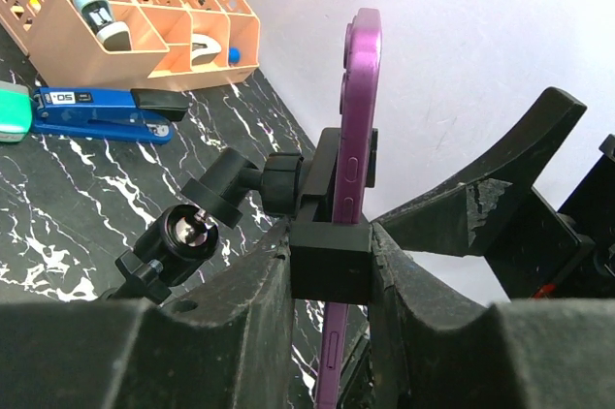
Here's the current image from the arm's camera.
Leaving out the nearer of the blue stapler and the purple-edged phone to the camera, is the blue stapler the one left?
Yes.
If the gripper was sweeping leftward in the camera view to line up with the blue stapler and stopped now, which describes its error, stopped short or overshot?
Stopped short.
If every pixel's x is replaced by image width minus x, does the blue stapler then sit to the left or right of the purple-edged phone?
Right.
Suppose we store range-from-camera for the purple-edged phone and the blue stapler. Which gets the minimum of the two ranges, the blue stapler or the purple-edged phone?
The purple-edged phone.
